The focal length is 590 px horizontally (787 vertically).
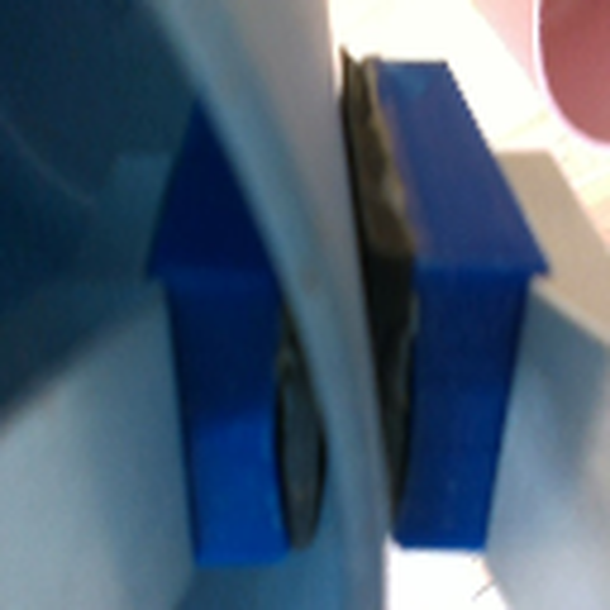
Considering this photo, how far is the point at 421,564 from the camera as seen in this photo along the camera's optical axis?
44.4 cm

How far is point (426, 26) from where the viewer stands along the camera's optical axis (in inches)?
11.67

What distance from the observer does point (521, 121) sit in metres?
0.319

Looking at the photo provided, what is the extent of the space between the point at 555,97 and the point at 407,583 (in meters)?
0.302

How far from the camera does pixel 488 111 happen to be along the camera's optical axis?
1.034ft

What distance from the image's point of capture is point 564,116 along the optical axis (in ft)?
0.783

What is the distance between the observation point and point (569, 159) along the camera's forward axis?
328 mm

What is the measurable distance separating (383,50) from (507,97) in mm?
70

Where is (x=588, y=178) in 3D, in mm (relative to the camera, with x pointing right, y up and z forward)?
(158, 52, 332)

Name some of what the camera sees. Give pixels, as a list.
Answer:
- blue cup (288,264)

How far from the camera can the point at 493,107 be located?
31.4 cm

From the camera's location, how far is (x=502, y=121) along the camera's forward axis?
1.040ft

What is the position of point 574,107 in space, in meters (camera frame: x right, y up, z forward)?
(0.111, 0.061, 0.245)
